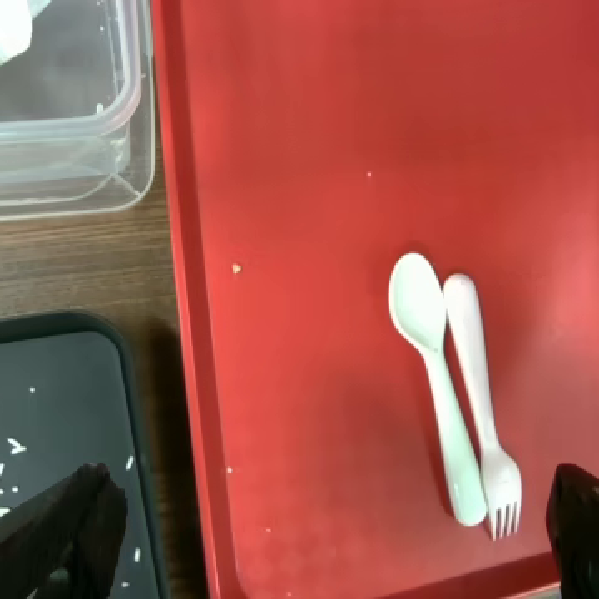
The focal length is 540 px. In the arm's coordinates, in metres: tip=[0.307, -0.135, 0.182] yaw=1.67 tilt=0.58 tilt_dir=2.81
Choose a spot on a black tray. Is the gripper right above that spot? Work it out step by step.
Black tray: at (57, 355)
Spot straight below the gripper: (236, 387)
Gap right in the image ~ -0.085 m
Gap up in the image ~ 0.016 m
Image right, in the arm's axes = (cos(yaw), sin(yaw)) = (cos(1.67), sin(1.67)) = (-0.099, 0.995)
Image up, in the arm's axes = (-sin(yaw), cos(yaw)) = (-0.995, -0.099)
Move = gap right * image right + gap up * image up = -0.085 * (-0.099, 0.995) + 0.016 * (-0.995, -0.099) = (-0.008, -0.086) m
New position = tip + move = (0.307, -0.135) + (-0.008, -0.086) = (0.299, -0.221) m
Distance to move = sqrt((-0.008)**2 + (-0.086)**2) = 0.086 m
Lined up (within 0.02 m)? 0.086 >= 0.02, so no
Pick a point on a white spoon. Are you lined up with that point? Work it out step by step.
White spoon: at (415, 293)
Spot straight below the gripper: (236, 387)
Gap right in the image ~ 0.095 m
Gap up in the image ~ 0.051 m
Image right, in the arm's axes = (cos(yaw), sin(yaw)) = (cos(1.67), sin(1.67)) = (-0.099, 0.995)
Image up, in the arm's axes = (-sin(yaw), cos(yaw)) = (-0.995, -0.099)
Move = gap right * image right + gap up * image up = 0.095 * (-0.099, 0.995) + 0.051 * (-0.995, -0.099) = (-0.060, 0.089) m
New position = tip + move = (0.307, -0.135) + (-0.060, 0.089) = (0.247, -0.046) m
Distance to move = sqrt((-0.060)**2 + 0.089**2) = 0.107 m
Lined up (within 0.02 m)? 0.107 >= 0.02, so no
